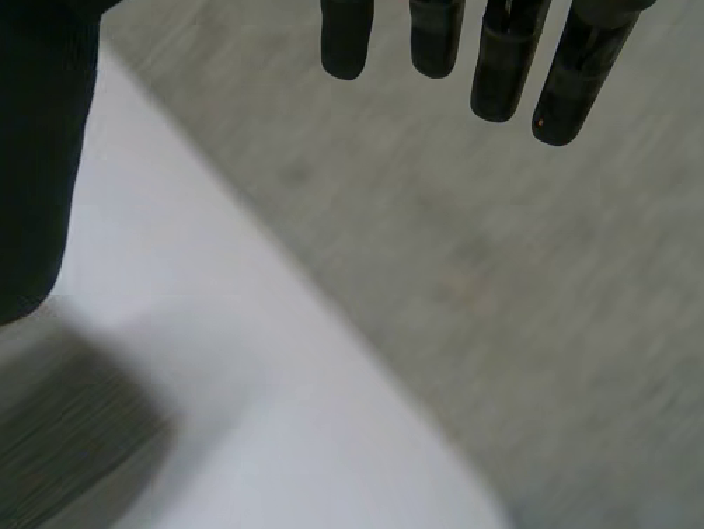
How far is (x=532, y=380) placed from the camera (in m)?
0.590

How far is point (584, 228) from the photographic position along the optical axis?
1.794 feet

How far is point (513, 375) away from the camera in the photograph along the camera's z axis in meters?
0.593

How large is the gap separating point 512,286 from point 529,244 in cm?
4.6

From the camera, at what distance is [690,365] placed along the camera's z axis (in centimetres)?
55.0

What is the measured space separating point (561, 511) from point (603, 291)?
0.251 metres

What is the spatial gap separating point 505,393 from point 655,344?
0.154 meters

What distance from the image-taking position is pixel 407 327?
61.1 cm

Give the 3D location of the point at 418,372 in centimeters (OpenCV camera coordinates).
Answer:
(7.3, 12.0, 61.6)

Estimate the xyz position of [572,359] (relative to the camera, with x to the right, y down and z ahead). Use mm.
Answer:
(226, 98, 575)

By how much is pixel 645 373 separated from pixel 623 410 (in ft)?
0.147

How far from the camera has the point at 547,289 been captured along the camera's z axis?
0.567m

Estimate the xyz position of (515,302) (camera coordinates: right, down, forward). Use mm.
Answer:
(168, 39, 578)

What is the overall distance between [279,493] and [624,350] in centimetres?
40.2

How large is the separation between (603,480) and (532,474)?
0.235ft

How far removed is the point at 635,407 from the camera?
0.570 m

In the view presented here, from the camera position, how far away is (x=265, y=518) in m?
0.291

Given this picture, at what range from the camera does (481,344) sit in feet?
1.952
